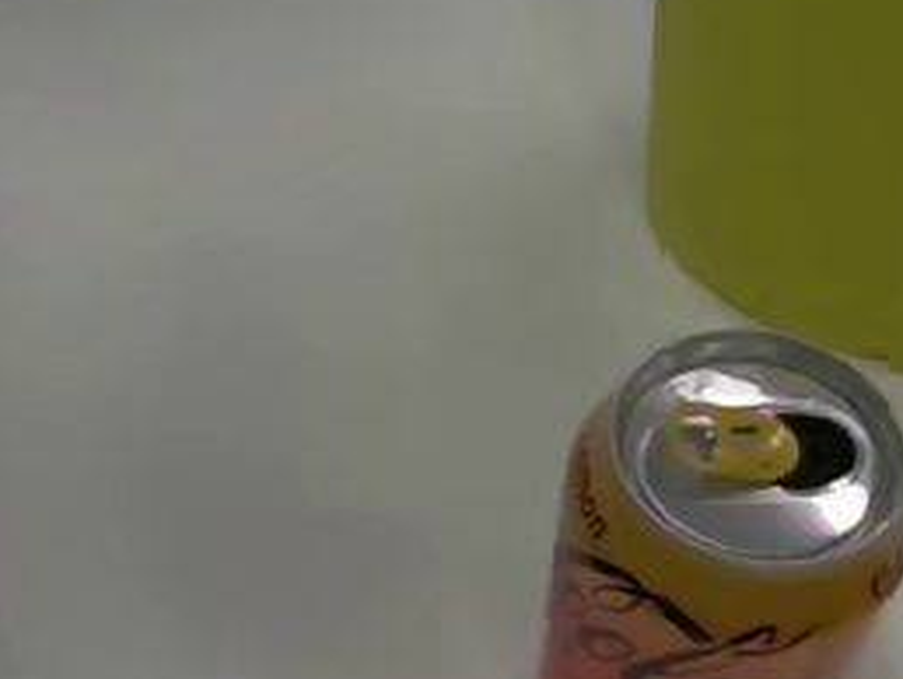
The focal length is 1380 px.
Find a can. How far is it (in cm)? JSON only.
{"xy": [719, 596], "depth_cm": 24.2}
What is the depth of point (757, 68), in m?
0.37
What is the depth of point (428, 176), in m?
0.48
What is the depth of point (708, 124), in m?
0.40
